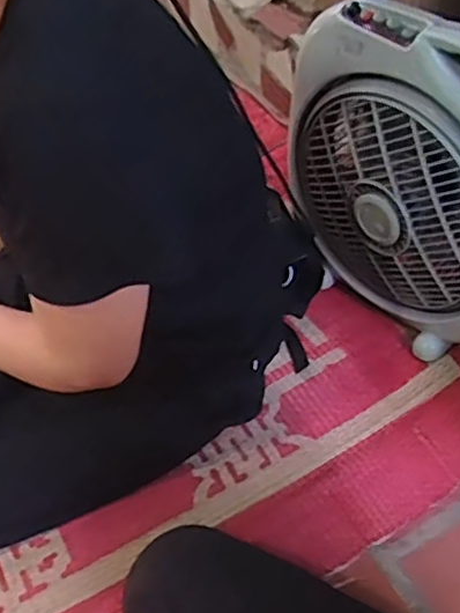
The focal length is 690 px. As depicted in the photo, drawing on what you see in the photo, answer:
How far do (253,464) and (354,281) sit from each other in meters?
0.313

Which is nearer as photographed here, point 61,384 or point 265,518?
point 61,384

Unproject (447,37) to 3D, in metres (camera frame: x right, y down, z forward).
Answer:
(0.214, -0.261, 0.696)

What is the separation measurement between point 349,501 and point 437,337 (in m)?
0.262

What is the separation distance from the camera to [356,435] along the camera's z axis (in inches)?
33.45

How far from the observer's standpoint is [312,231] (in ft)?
3.197

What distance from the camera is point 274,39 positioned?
1.279m

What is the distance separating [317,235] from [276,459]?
32.7cm

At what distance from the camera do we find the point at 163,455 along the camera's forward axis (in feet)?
2.606

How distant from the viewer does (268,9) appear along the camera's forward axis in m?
1.315

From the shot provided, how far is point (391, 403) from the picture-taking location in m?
0.877

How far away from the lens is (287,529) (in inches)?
30.15

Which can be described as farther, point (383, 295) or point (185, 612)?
point (383, 295)

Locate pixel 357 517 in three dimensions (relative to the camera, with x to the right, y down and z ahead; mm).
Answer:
(147, 243, 769)

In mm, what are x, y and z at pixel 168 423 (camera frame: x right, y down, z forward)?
(-68, 129, 755)

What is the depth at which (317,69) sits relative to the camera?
820mm

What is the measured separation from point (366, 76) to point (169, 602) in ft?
1.871

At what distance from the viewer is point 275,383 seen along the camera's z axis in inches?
35.96

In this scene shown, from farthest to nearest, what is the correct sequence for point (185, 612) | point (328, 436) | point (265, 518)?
1. point (328, 436)
2. point (265, 518)
3. point (185, 612)

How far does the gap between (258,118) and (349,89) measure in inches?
22.71

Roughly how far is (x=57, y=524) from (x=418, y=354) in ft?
1.687

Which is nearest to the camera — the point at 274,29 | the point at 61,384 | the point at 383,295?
the point at 61,384

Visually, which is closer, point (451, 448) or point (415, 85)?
point (415, 85)
